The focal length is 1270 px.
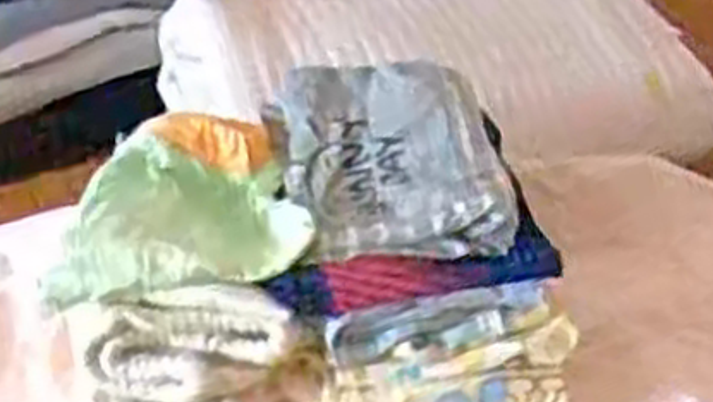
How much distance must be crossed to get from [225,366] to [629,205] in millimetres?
399

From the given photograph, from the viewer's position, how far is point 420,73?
794mm

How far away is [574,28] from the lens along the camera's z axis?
3.452 feet

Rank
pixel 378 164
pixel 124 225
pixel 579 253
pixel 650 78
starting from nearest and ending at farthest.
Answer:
pixel 124 225
pixel 378 164
pixel 579 253
pixel 650 78

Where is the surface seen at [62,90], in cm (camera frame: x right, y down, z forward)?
(-24.4, -9.2, 105.7)

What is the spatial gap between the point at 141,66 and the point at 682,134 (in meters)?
0.454

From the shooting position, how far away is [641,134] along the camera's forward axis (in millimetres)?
1022

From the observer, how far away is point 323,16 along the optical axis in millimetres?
1005

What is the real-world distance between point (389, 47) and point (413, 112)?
0.237m

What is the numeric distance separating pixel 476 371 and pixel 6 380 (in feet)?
1.047

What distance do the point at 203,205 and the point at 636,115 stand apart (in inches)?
16.94

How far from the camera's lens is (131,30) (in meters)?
1.061

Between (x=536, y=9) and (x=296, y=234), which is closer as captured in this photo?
(x=296, y=234)

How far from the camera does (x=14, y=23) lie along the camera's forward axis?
0.992 meters

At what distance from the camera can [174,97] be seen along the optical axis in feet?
3.462

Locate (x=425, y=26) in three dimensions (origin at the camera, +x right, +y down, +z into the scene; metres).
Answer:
(0.056, -0.142, 1.030)

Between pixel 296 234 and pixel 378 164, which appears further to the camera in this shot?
pixel 378 164

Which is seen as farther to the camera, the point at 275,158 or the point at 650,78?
the point at 650,78

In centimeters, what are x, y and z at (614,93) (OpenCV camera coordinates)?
(21.1, -8.8, 103.1)

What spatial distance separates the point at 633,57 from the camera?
1051 mm

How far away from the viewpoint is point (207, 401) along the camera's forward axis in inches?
26.76

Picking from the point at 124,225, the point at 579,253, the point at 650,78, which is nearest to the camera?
the point at 124,225

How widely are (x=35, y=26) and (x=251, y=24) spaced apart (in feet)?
0.574
